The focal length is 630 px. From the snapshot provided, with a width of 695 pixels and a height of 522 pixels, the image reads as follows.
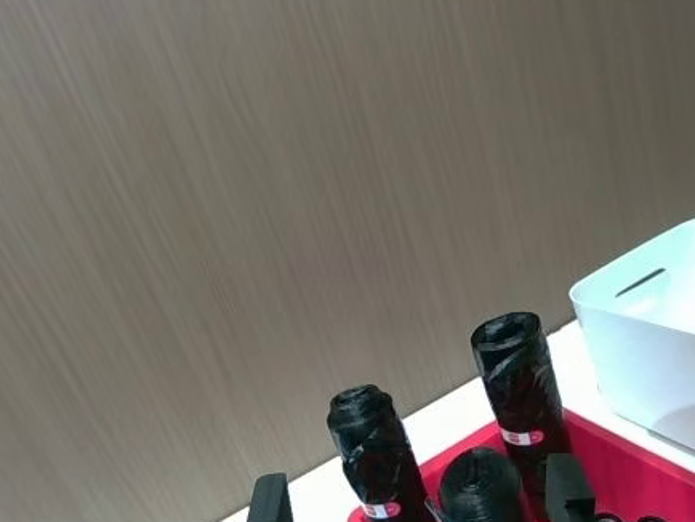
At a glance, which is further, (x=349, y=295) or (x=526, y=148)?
(x=526, y=148)

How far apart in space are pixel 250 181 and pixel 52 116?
15.6cm

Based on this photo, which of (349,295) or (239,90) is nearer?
(239,90)

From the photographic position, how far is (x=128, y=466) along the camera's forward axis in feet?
1.786

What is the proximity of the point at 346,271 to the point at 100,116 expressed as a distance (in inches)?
9.60

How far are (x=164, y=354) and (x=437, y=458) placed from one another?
0.812 feet

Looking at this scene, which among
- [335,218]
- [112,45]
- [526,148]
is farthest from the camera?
[526,148]

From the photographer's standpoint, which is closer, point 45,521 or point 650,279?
point 45,521

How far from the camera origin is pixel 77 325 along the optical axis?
1.680ft

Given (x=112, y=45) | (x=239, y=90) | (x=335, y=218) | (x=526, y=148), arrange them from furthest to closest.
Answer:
(x=526, y=148) → (x=335, y=218) → (x=239, y=90) → (x=112, y=45)

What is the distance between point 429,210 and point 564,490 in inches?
18.71

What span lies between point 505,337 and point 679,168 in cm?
49.2

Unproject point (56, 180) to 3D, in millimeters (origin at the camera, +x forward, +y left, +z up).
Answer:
(491, 218, 61)

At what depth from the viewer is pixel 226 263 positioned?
0.551m

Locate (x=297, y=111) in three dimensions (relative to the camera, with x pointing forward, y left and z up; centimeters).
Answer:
(55.4, 4.3, 12.9)

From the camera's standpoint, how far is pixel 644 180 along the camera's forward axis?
2.377ft

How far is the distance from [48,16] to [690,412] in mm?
547

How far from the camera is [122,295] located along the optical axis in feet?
1.712

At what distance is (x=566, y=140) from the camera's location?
67.1 centimetres

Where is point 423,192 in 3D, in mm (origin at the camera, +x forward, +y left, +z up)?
(614, -75, 66)

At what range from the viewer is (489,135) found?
63.2 cm

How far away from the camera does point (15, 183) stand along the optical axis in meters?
0.481

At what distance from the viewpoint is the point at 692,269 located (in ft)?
1.913
